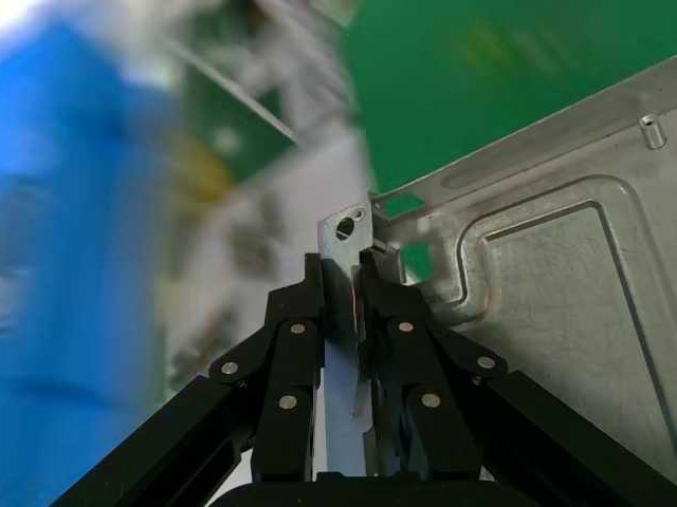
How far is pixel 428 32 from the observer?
537mm

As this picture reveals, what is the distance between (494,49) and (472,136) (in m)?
0.105

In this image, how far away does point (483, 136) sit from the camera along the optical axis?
44.3cm

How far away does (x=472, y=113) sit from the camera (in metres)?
0.460

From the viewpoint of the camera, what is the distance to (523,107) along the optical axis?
435mm

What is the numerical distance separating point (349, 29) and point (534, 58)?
0.268m

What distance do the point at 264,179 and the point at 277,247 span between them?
0.134 m

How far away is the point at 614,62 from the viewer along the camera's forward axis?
16.01 inches

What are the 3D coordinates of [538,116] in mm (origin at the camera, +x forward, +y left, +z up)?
(422, -177, 122)

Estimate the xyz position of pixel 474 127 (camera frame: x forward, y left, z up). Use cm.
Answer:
(45.3, -13.0, 12.2)

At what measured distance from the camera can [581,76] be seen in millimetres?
417

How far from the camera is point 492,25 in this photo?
491 millimetres

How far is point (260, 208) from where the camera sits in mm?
730

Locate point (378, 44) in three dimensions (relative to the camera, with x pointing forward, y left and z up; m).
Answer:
(0.576, -0.048, 0.259)

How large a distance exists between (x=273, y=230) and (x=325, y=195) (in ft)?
0.322

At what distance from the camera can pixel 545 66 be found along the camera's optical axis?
0.439 metres
